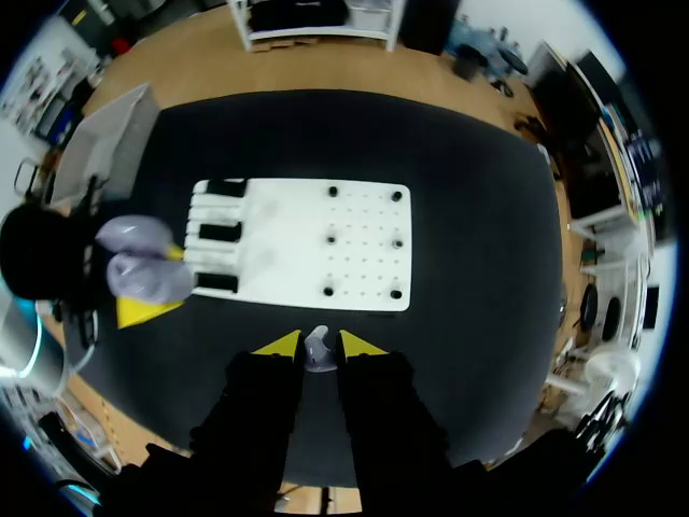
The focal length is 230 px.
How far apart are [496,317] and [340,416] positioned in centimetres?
26.8

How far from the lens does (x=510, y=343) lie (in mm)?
259

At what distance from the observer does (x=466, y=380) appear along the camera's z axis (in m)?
0.254

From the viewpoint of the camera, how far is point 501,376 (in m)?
0.253

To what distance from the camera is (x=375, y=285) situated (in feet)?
0.872

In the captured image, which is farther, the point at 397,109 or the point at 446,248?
the point at 397,109

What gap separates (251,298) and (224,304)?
4.1 centimetres

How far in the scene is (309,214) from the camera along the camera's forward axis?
275 mm

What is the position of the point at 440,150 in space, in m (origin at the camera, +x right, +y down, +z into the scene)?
(0.170, -0.155, 0.294)

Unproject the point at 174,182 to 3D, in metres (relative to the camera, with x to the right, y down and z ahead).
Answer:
(-0.243, -0.109, 0.288)

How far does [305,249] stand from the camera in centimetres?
27.0

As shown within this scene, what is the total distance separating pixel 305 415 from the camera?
251 mm

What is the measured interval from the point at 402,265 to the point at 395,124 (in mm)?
214

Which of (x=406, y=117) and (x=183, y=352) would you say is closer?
(x=183, y=352)

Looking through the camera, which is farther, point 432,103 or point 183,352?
point 432,103

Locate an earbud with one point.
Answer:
(314, 347)

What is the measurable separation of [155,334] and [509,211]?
1.964 feet

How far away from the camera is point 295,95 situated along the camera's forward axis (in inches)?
12.09
